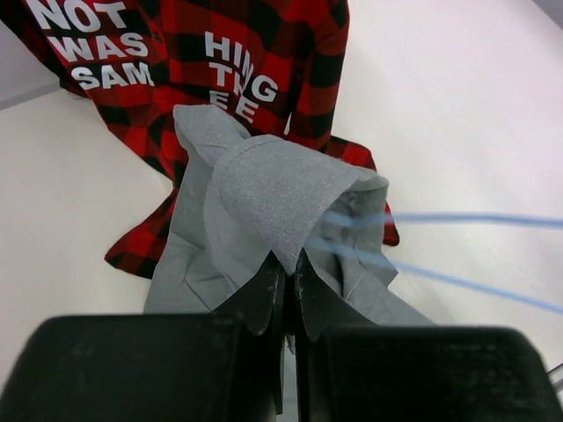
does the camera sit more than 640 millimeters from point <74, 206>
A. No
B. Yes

A. No

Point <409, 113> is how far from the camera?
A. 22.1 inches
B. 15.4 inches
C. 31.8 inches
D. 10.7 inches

A. 22.1 inches

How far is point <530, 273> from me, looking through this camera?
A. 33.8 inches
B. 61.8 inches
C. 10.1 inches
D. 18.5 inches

D. 18.5 inches

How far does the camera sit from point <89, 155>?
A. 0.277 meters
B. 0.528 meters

B. 0.528 meters

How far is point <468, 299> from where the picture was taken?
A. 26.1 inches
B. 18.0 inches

B. 18.0 inches

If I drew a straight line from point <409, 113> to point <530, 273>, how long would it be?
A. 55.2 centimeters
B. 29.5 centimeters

B. 29.5 centimeters

